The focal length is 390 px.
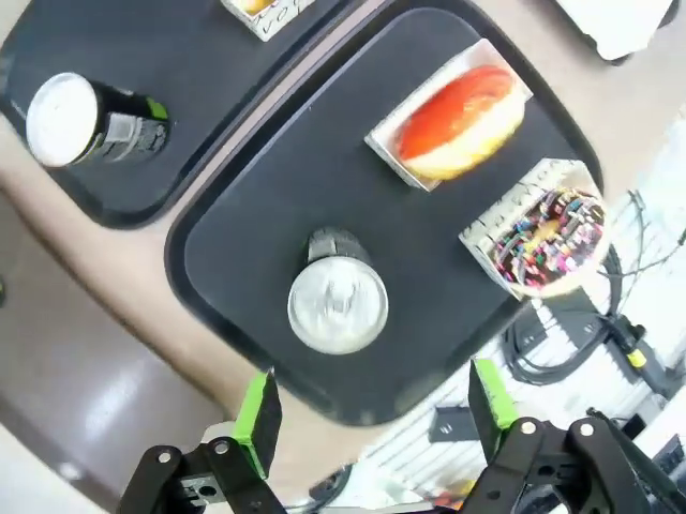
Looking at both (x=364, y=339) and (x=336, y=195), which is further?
(x=336, y=195)

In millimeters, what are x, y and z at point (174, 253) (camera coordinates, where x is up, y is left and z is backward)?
(7, 137, -296)

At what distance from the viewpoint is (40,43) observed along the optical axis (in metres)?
0.237

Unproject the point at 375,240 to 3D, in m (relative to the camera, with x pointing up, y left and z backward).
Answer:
(0.017, -0.026, -0.306)

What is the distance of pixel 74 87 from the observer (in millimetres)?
157

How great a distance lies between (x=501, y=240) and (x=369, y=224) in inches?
4.01

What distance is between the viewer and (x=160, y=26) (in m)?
0.247

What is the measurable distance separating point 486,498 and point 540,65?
32.8 cm

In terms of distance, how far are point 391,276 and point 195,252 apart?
0.531 feet

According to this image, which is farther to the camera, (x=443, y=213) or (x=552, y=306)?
(x=552, y=306)

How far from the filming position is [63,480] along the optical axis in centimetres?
34.4

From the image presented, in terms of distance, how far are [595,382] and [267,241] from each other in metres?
0.610

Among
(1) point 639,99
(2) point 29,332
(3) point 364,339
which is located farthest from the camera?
(2) point 29,332

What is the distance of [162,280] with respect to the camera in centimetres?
30.7

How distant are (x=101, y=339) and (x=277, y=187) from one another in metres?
0.226

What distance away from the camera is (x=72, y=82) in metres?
0.156

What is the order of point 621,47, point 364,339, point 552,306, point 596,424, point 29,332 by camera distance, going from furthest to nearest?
point 552,306 > point 29,332 > point 621,47 > point 364,339 > point 596,424

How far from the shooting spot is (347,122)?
0.916ft

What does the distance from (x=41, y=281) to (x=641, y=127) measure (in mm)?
615

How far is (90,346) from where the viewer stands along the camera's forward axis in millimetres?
319

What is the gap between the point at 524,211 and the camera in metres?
0.266

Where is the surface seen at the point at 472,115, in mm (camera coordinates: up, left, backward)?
(82, -72, -198)

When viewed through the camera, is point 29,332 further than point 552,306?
No
